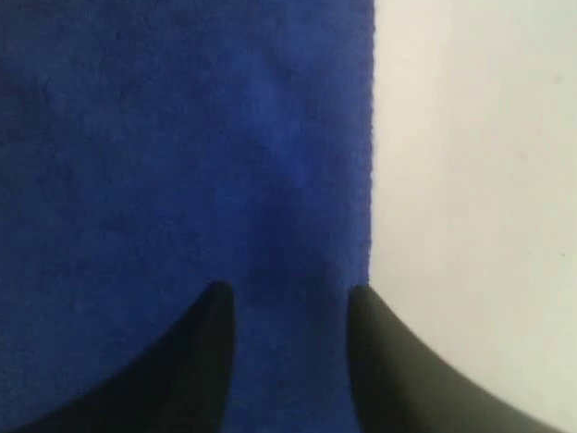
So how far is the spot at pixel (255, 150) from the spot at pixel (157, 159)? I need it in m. 0.028 metres
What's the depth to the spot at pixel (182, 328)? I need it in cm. 9.1 centimetres
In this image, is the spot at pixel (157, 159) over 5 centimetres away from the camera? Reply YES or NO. YES
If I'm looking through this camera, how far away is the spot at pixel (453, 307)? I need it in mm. 138 millimetres
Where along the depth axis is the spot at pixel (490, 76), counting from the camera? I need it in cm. 13.0 centimetres
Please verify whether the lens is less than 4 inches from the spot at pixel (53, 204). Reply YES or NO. NO
